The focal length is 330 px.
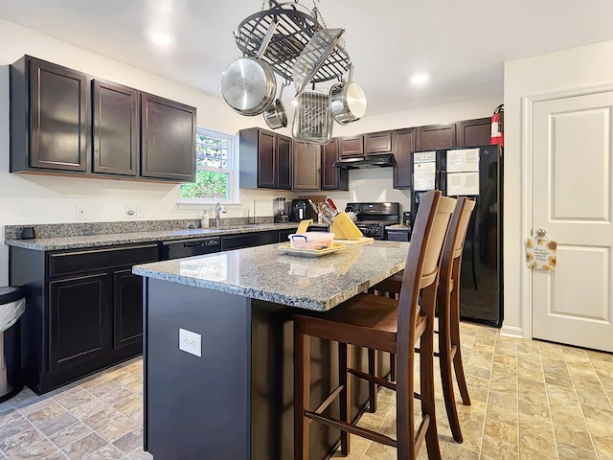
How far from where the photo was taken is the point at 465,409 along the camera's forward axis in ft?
6.51

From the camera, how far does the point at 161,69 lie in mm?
3311

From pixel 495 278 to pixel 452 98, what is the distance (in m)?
2.26

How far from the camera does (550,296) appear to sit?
3000 mm

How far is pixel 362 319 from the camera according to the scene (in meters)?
1.33

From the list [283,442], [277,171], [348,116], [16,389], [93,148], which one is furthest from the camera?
[277,171]

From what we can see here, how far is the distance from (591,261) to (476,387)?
160 centimetres

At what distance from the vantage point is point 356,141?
4.73 meters

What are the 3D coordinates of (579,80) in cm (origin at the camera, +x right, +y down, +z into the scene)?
(228, -125, 280)

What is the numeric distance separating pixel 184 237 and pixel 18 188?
48.5 inches

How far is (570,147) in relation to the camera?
112 inches

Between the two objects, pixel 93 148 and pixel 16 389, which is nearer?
pixel 16 389

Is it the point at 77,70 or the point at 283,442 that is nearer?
the point at 283,442

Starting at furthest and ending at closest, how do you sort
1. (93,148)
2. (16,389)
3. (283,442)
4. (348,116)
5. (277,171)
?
(277,171) → (93,148) → (16,389) → (348,116) → (283,442)

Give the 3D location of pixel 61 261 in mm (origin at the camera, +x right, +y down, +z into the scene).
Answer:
(-1604, 204, 2195)

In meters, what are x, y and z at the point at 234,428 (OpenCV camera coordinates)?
(-0.26, 0.70, 1.19)

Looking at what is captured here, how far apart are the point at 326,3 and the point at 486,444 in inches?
110

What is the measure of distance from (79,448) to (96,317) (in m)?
0.95

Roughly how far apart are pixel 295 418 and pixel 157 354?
2.11 feet

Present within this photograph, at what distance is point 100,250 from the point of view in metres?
2.40

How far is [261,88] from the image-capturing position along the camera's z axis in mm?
1480

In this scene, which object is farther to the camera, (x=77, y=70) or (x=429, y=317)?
(x=77, y=70)

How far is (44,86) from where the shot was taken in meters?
2.34
